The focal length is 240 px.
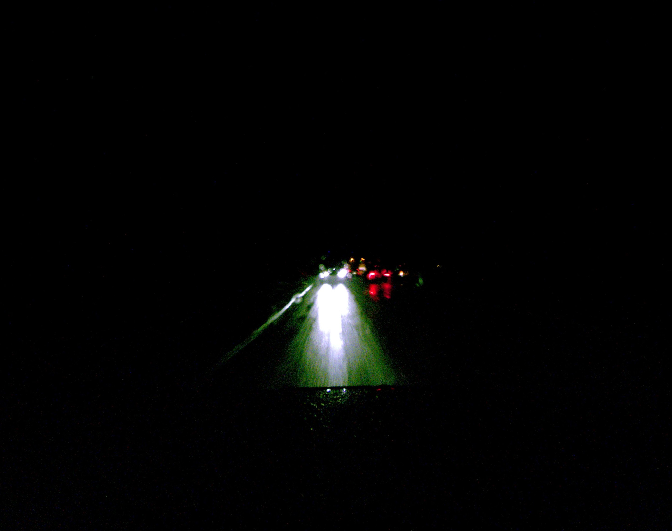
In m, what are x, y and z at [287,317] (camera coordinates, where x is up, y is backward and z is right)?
(-1.63, -7.77, -1.64)

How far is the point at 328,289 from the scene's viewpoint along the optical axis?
55.2 feet

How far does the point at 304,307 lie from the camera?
9.83 meters

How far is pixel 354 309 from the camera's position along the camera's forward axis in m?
9.08

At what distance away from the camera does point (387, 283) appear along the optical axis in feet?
70.5

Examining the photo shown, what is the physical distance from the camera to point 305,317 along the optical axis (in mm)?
7772

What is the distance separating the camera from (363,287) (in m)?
18.2

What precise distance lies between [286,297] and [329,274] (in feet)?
38.4

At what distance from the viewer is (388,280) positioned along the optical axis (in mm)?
19290

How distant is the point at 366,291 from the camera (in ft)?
50.0

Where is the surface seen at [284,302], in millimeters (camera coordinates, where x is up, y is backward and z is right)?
(-1503, -10225, -2290)

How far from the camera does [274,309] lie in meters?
8.65

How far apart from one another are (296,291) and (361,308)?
6319 mm

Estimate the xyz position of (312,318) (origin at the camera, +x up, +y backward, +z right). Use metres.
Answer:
(-1.64, -7.73, -0.83)
